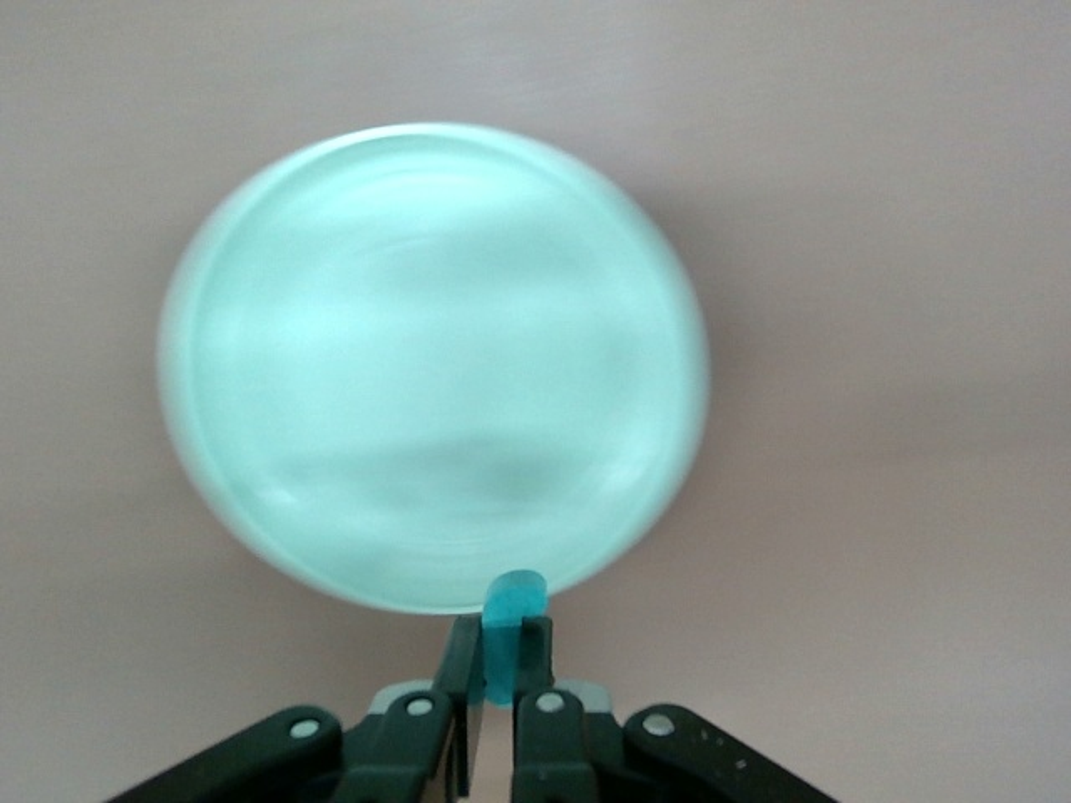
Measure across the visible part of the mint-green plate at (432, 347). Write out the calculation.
Physical size ≈ 19.7 cm
Edge pixels: (434, 124), (434, 611)
Size in pixels = 611 − 124 = 487 px
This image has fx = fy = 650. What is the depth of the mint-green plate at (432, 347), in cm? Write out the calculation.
Distance from the camera = focal length × physical size / size in pixels = 650 × 19.7 / 487 = 26.3 cm
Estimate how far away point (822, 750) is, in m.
0.37
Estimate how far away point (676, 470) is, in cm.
29.4
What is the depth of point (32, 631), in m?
0.31
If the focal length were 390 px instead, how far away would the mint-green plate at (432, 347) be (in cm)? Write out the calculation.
Distance from the camera = focal length × physical size / size in pixels = 390 × 19.7 / 487 = 15.8 cm
